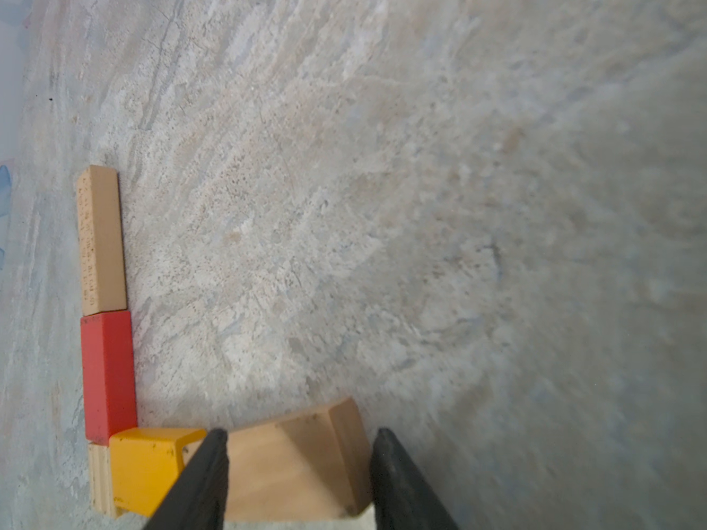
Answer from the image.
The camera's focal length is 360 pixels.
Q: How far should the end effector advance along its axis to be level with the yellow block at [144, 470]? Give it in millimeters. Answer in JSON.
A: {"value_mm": 31}
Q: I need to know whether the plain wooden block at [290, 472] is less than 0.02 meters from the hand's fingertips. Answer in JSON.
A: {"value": true}
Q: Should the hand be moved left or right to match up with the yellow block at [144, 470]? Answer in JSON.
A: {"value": "left"}
